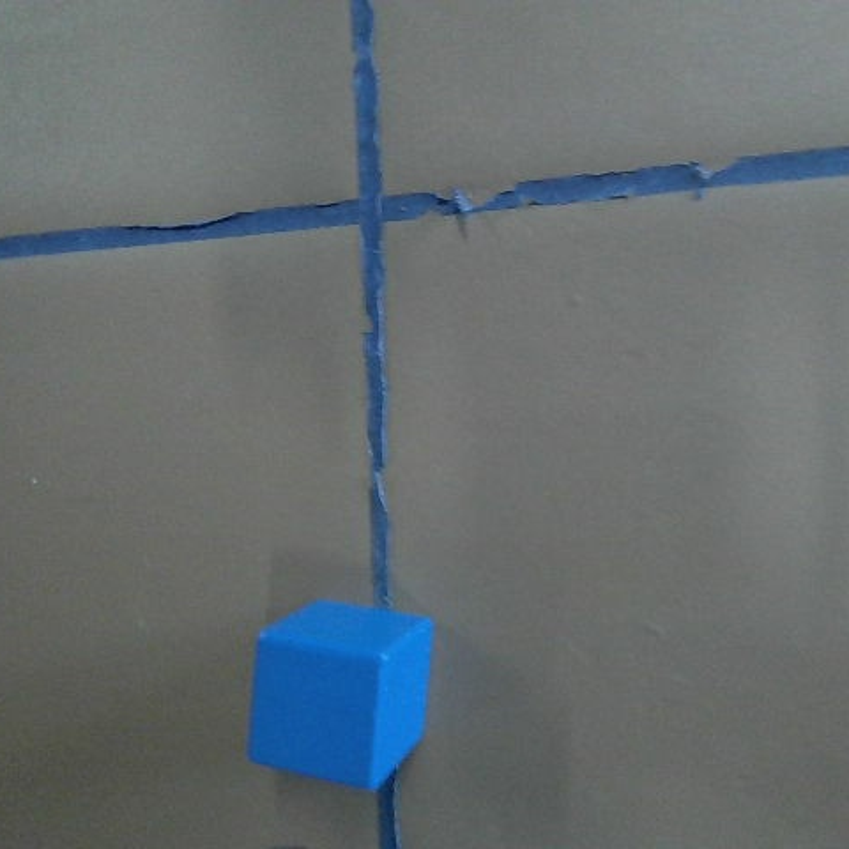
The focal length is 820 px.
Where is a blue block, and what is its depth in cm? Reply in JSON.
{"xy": [338, 703], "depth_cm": 28.1}
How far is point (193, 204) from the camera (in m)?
0.343
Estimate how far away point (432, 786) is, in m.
0.328
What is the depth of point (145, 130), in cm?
34.7
